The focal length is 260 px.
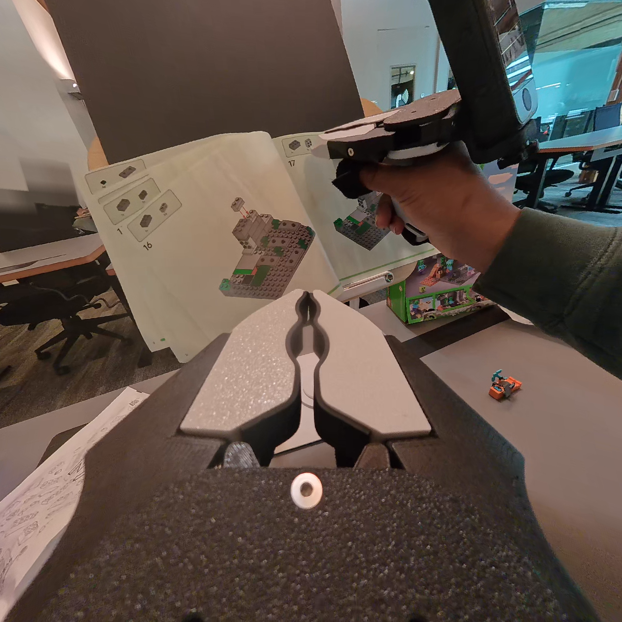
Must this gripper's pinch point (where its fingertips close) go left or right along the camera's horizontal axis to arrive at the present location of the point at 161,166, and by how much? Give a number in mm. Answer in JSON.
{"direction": "left", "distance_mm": 136}

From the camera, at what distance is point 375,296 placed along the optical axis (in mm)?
1044

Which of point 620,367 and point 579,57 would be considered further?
point 579,57

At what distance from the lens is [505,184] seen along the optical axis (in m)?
0.427

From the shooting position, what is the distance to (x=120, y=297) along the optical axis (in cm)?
163.6

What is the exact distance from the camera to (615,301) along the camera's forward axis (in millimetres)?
156

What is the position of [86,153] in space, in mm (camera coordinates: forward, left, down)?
(3295, 2836, -1994)

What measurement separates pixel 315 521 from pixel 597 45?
733.4 centimetres

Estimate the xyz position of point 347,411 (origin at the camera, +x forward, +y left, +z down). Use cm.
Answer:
(6.8, -0.9, 2.6)

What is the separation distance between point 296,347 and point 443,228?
6.78 inches

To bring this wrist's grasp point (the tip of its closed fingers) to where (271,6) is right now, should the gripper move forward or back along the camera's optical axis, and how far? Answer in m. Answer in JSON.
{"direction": "forward", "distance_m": 0.145}

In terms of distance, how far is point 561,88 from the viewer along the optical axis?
171.04 inches

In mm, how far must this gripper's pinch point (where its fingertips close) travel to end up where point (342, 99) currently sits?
300

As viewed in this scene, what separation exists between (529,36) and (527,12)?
0.307m

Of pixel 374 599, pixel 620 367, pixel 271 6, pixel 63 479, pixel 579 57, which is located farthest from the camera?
pixel 579 57

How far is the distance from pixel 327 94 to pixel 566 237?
0.944 feet

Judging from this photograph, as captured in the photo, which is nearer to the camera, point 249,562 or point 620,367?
point 249,562

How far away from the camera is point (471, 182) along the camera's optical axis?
19.0 cm

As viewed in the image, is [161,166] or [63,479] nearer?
[161,166]

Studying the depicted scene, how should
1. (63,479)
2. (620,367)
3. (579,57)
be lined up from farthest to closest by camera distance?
(579,57), (63,479), (620,367)

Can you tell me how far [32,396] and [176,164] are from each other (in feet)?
7.245

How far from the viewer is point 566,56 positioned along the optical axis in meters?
4.213

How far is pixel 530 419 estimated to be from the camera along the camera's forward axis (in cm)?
32.1

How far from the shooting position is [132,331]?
6.956ft

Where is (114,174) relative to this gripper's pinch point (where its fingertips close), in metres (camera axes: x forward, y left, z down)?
(0.096, 0.179, -0.116)

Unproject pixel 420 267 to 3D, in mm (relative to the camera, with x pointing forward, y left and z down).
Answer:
(467, -195, -78)
